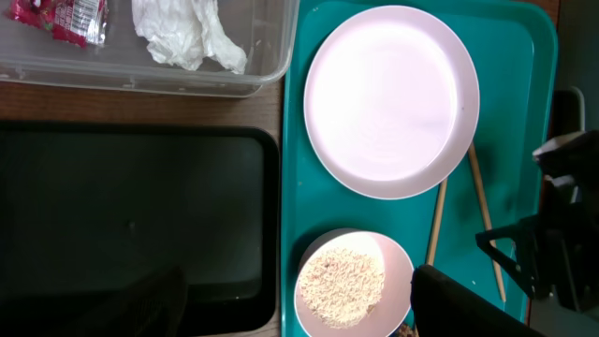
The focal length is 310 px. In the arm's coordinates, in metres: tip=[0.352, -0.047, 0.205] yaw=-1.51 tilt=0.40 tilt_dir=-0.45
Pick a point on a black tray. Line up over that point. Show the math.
Black tray: pixel (129, 199)
Spot straight below the gripper: (256, 181)
Offset right in the picture ≈ -0.117 m
Offset up in the picture ≈ -0.016 m
Picture right, in the arm's axes = (cos(yaw), sin(yaw)) = (cos(-1.51), sin(-1.51)) = (0.061, -0.998)
Picture up, in the arm's axes = (-sin(yaw), cos(yaw)) = (0.998, 0.061)
Move = offset right · picture right + offset up · picture up = -0.117 · (0.061, -0.998) + (-0.016) · (0.998, 0.061) = (-0.023, 0.116) m
New position = tip + move = (0.352, -0.047) + (-0.023, 0.116) = (0.329, 0.069) m
Length of the move = √((-0.023)² + 0.116²) = 0.118 m
Lined up before moving (within 0.02 m)? 0.118 ≥ 0.02, so no
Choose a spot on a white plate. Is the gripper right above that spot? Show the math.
White plate: pixel (391, 98)
Spot straight below the gripper: (256, 181)
Offset right in the picture ≈ 0.138 m
Offset up in the picture ≈ 0.084 m
Picture right, in the arm's axes = (cos(yaw), sin(yaw)) = (cos(-1.51), sin(-1.51)) = (0.061, -0.998)
Picture up, in the arm's axes = (-sin(yaw), cos(yaw)) = (0.998, 0.061)
Move = offset right · picture right + offset up · picture up = 0.138 · (0.061, -0.998) + 0.084 · (0.998, 0.061) = (0.092, -0.133) m
New position = tip + move = (0.352, -0.047) + (0.092, -0.133) = (0.444, -0.180) m
Length of the move = √(0.092² + (-0.133)²) = 0.162 m
Lined up (within 0.02 m)? 0.162 ≥ 0.02, so no
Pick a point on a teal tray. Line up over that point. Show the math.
Teal tray: pixel (504, 29)
Spot straight below the gripper: (256, 181)
Offset right in the picture ≈ 0.274 m
Offset up in the picture ≈ 0.166 m
Picture right, in the arm's axes = (cos(yaw), sin(yaw)) = (cos(-1.51), sin(-1.51)) = (0.061, -0.998)
Picture up, in the arm's axes = (-sin(yaw), cos(yaw)) = (0.998, 0.061)
Move = offset right · picture right + offset up · picture up = 0.274 · (0.061, -0.998) + 0.166 · (0.998, 0.061) = (0.182, -0.263) m
New position = tip + move = (0.352, -0.047) + (0.182, -0.263) = (0.534, -0.310) m
Length of the move = √(0.182² + (-0.263)²) = 0.320 m
Lined up before moving (within 0.02 m)? 0.320 ≥ 0.02, so no
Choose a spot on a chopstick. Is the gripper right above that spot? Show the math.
Chopstick: pixel (471, 150)
Spot straight below the gripper: (256, 181)
Offset right in the picture ≈ 0.238 m
Offset up in the picture ≈ 0.032 m
Picture right, in the arm's axes = (cos(yaw), sin(yaw)) = (cos(-1.51), sin(-1.51)) = (0.061, -0.998)
Picture up, in the arm's axes = (-sin(yaw), cos(yaw)) = (0.998, 0.061)
Move = offset right · picture right + offset up · picture up = 0.238 · (0.061, -0.998) + 0.032 · (0.998, 0.061) = (0.046, -0.236) m
New position = tip + move = (0.352, -0.047) + (0.046, -0.236) = (0.398, -0.283) m
Length of the move = √(0.046² + (-0.236)²) = 0.240 m
Lined up (within 0.02 m)? 0.240 ≥ 0.02, so no
